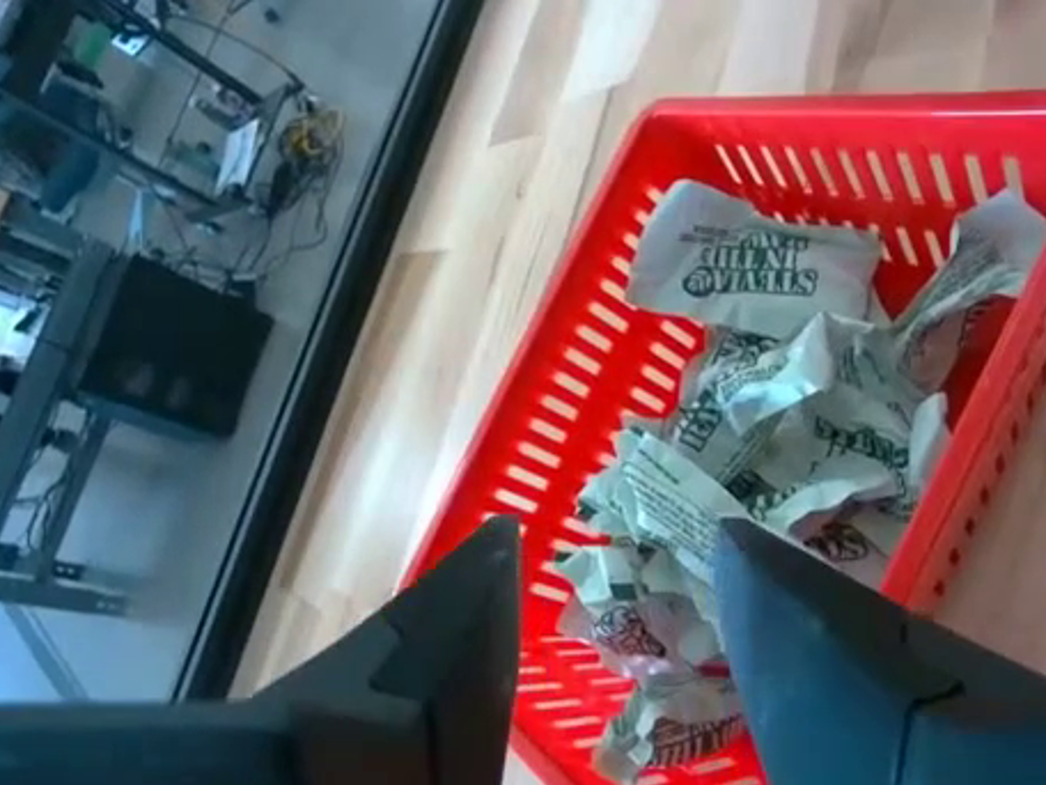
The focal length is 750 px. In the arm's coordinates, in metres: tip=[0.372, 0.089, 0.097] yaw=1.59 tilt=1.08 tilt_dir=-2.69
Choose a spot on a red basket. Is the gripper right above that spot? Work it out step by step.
Red basket: at (859, 161)
Where the gripper would land: (839, 671)
Gap right in the picture ~ 0.044 m
Gap up in the picture ~ 0.090 m
Picture right, in the arm's axes = (cos(yaw), sin(yaw)) = (cos(1.59), sin(1.59)) = (-0.019, 1.000)
Picture up, in the arm's axes = (-sin(yaw), cos(yaw)) = (-1.000, -0.019)
Move = gap right * picture right + gap up * picture up = 0.044 * (-0.019, 1.000) + 0.090 * (-1.000, -0.019) = (-0.091, 0.042) m
Target = tip + move = (0.372, 0.089) + (-0.091, 0.042) = (0.281, 0.131) m
Length of the move = sqrt((-0.091)**2 + 0.042**2) = 0.100 m
Lined up (within 0.02 m)? 0.100 >= 0.02, so no
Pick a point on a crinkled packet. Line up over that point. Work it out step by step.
Crinkled packet: at (742, 271)
Where the gripper would land: (839, 671)
Gap right in the picture ~ 0.009 m, after correcting for the viewing angle (in raw pixels, the point is left of the landing spot)
Gap up in the picture ~ 0.088 m
Picture right, in the arm's axes = (cos(yaw), sin(yaw)) = (cos(1.59), sin(1.59)) = (-0.019, 1.000)
Picture up, in the arm's axes = (-sin(yaw), cos(yaw)) = (-1.000, -0.019)
Move = gap right * picture right + gap up * picture up = 0.009 * (-0.019, 1.000) + 0.088 * (-1.000, -0.019) = (-0.088, 0.007) m
Target = tip + move = (0.372, 0.089) + (-0.088, 0.007) = (0.284, 0.096) m
Length of the move = sqrt((-0.088)**2 + 0.007**2) = 0.088 m
Lined up before moving (within 0.02 m)? 0.088 >= 0.02, so no
